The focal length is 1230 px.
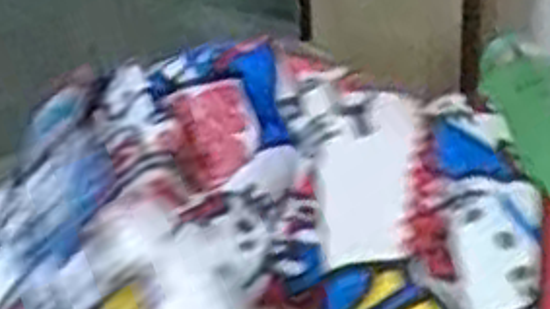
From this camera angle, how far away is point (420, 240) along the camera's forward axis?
202 millimetres

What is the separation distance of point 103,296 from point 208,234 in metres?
0.03

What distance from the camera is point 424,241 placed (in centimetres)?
20.2

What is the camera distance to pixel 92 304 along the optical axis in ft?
0.64

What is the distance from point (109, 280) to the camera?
192 mm

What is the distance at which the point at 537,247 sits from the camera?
0.20 meters

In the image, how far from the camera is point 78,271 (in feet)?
0.65

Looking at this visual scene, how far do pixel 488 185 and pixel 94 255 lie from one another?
67 millimetres

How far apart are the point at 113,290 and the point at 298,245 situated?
0.04 metres

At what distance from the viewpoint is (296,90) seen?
0.22 metres

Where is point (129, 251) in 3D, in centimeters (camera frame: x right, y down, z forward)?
(-2.3, 1.5, 19.1)

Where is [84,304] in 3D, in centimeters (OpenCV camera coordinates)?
(-3.0, 2.4, 19.6)

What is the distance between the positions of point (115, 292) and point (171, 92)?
0.219ft

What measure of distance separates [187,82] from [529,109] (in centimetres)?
29.1

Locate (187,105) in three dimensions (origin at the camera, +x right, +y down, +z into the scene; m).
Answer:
(-0.017, -0.010, 0.246)

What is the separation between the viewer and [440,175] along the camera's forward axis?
20.8cm

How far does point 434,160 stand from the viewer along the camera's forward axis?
21.0 centimetres
